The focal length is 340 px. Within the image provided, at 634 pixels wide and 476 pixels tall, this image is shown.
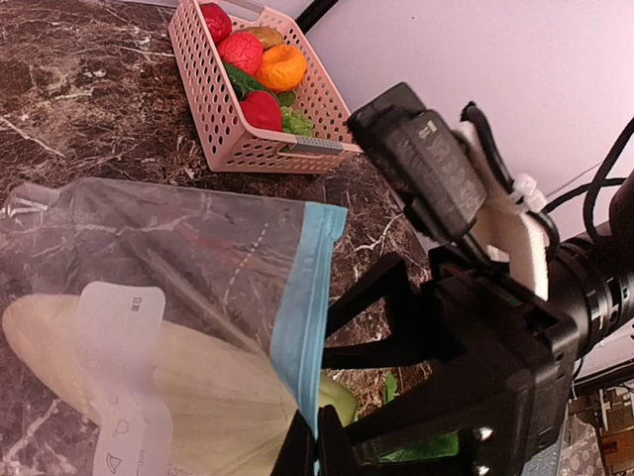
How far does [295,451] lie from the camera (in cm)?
6.7

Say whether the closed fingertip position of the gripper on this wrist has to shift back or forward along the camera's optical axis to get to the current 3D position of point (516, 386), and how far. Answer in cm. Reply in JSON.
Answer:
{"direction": "back", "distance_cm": 2.0}

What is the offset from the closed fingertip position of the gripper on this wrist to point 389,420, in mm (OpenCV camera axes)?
(21, -1, -5)

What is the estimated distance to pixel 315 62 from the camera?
1.562 ft

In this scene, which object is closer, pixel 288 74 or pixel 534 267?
pixel 534 267

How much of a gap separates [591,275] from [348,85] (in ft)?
2.212

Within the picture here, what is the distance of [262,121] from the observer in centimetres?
33.4

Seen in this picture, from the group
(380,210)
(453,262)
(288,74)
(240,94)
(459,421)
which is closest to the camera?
(459,421)

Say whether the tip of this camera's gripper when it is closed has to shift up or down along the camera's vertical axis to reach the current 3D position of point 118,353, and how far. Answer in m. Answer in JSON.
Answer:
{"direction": "down", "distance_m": 0.024}

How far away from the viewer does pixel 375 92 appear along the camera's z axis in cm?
65.8

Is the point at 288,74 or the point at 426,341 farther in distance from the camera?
the point at 288,74

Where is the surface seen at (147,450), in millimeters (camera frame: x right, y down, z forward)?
(-109, 143, 181)

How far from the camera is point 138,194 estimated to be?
0.274 meters

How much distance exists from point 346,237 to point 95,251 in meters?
0.323

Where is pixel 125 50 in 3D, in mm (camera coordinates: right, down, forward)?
(-229, -236, 337)

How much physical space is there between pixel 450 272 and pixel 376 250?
1.149ft

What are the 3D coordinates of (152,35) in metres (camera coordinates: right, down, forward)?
(-0.217, -0.283, 0.379)

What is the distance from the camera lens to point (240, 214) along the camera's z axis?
0.322 metres

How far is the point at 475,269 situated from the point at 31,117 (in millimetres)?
365

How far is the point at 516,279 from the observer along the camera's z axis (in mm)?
117

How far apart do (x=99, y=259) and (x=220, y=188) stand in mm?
159

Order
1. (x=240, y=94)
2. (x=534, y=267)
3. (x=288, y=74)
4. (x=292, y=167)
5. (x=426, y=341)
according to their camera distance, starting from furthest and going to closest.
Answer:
(x=288, y=74) > (x=292, y=167) > (x=240, y=94) > (x=426, y=341) > (x=534, y=267)

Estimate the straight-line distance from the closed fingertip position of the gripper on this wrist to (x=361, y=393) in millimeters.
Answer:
296

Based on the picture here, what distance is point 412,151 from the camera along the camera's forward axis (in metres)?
0.096

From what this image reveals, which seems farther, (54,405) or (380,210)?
(380,210)

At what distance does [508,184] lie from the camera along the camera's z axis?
10.0 centimetres

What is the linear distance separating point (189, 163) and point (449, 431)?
1.098 feet
